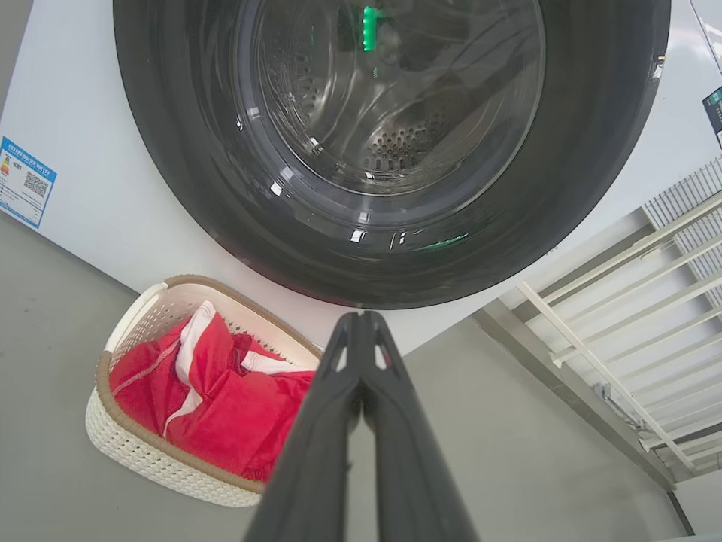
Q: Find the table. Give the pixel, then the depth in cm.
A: I don't see any table in this image.
Q: What's the depth of the spot at pixel x=95, y=139 in this frame? Answer in a sentence.
A: From the viewpoint of this photo, the spot at pixel x=95, y=139 is 42.8 centimeters away.
Q: Locate the drum and estimate the distance from the camera (cm).
A: x=397, y=114, 43.2 centimeters
Q: What is the Euclidean distance between the spot at pixel x=629, y=354 and the spot at pixel x=687, y=472? Answer in a sentence.
A: The straight-line distance between the spot at pixel x=629, y=354 and the spot at pixel x=687, y=472 is 120.6 centimeters.
